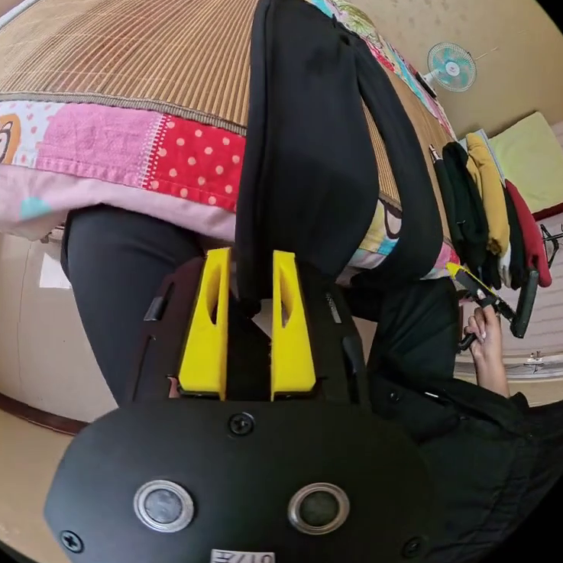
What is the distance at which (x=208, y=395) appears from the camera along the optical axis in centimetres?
6.1

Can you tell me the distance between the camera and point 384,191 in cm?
33.5

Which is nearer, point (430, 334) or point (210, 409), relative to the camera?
point (210, 409)

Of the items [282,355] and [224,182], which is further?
[224,182]

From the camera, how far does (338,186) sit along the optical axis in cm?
27.0

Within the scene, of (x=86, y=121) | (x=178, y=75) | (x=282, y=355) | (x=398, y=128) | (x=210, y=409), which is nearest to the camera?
(x=210, y=409)

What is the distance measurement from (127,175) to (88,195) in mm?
44

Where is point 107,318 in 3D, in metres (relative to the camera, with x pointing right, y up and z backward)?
(-0.143, -0.035, -0.141)

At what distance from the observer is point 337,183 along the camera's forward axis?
268mm

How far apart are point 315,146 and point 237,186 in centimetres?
12.8

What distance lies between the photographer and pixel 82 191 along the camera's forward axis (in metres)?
0.130

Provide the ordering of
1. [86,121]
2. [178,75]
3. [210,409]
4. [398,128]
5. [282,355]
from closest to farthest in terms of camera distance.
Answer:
[210,409], [282,355], [86,121], [178,75], [398,128]

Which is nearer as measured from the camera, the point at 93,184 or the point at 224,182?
the point at 93,184

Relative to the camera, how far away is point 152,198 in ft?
0.552

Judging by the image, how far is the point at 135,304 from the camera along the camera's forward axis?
0.147 meters

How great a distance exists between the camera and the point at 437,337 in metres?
0.419

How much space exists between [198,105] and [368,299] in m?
0.532

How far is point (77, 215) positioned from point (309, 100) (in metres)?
0.348

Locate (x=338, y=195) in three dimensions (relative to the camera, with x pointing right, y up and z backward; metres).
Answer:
(0.079, 0.114, -0.274)

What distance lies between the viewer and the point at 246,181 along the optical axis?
19.5cm

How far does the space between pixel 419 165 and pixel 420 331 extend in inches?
14.96

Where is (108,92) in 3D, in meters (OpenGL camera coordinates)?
(-0.183, 0.203, -0.123)

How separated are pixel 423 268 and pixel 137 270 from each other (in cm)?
52.2
